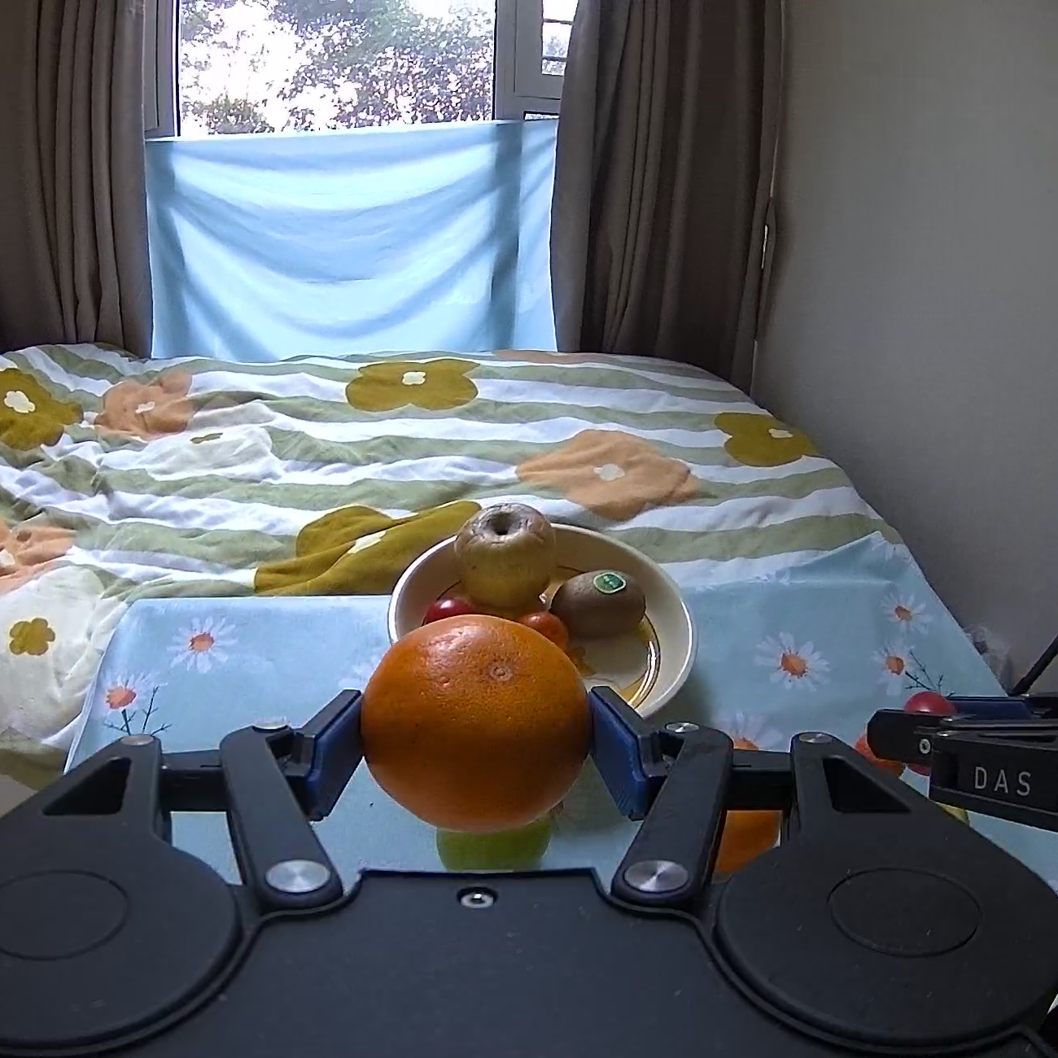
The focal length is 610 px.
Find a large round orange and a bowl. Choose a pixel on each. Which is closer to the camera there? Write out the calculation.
Large round orange: pixel (475, 718), depth ≈ 12.3 cm
Bowl: pixel (647, 662), depth ≈ 38.8 cm
Depths: 12.3 < 38.8
Closer to the camera: large round orange
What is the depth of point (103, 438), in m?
1.026
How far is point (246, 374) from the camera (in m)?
1.189
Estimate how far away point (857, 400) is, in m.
1.054
